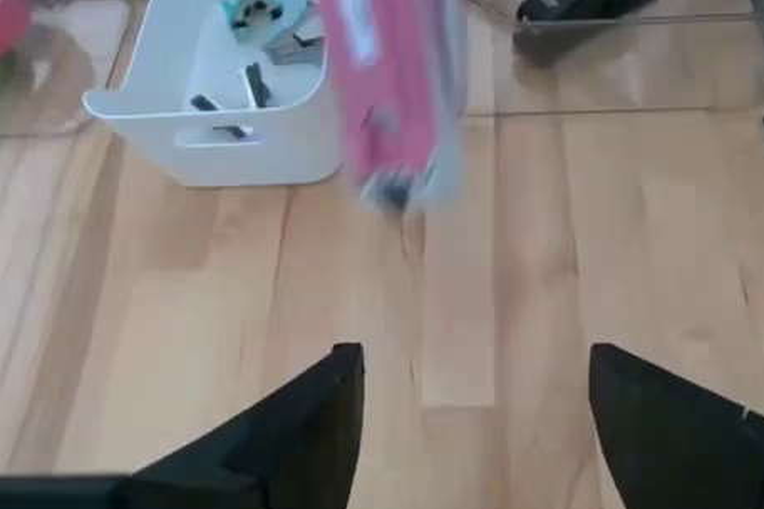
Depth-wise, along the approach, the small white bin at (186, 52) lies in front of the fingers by 0.329 metres.
